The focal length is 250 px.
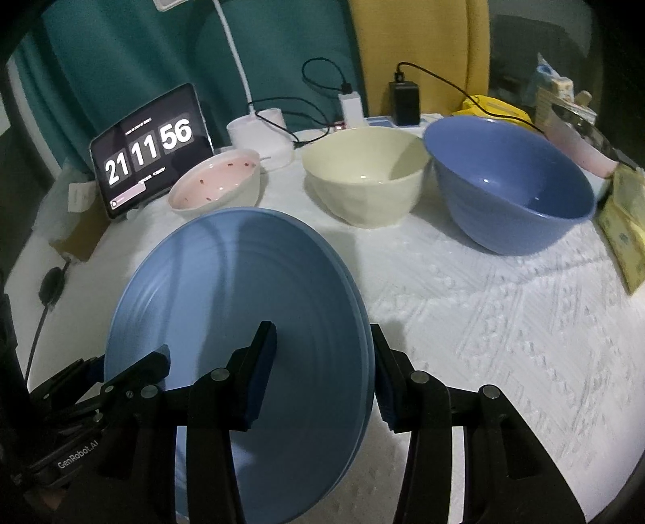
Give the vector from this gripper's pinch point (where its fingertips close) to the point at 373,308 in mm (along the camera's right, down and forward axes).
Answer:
(39, -2, 51)

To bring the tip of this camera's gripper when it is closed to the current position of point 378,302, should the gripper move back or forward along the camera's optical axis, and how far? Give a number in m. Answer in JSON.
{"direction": "forward", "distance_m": 0.053}

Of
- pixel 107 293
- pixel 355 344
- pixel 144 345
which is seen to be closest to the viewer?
pixel 355 344

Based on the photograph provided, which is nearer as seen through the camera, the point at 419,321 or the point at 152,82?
the point at 419,321

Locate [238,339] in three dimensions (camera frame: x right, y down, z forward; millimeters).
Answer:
(-47, 45, 134)

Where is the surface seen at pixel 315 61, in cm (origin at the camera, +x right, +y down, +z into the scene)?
(-0.7, -31.3, 29.4)

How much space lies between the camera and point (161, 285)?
0.163 m

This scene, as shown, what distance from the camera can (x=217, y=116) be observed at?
1.282 feet

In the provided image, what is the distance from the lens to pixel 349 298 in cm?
9.8

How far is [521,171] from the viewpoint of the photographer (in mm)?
183

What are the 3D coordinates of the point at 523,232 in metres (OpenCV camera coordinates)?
(0.133, -0.020, 0.121)

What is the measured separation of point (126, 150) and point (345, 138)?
384mm

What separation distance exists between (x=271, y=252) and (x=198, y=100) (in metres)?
0.362

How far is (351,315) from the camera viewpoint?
0.316 ft

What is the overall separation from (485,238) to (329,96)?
33.7 cm

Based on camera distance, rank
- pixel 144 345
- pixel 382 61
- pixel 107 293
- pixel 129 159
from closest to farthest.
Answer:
pixel 144 345 < pixel 107 293 < pixel 382 61 < pixel 129 159

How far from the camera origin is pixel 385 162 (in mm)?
251

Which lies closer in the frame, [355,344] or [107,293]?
[355,344]

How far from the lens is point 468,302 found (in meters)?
0.164

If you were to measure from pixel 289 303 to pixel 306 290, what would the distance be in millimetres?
13

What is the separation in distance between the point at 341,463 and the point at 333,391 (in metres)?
0.033

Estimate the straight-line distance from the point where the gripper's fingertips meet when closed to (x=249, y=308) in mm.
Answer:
44

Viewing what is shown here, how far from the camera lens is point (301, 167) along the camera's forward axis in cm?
32.7

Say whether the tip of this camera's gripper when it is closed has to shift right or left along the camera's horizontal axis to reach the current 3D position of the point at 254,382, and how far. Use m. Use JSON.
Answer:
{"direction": "left", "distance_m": 0.024}

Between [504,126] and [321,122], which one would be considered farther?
[321,122]

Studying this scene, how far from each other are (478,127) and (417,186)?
4.45 inches

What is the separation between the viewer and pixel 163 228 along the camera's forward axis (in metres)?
0.304
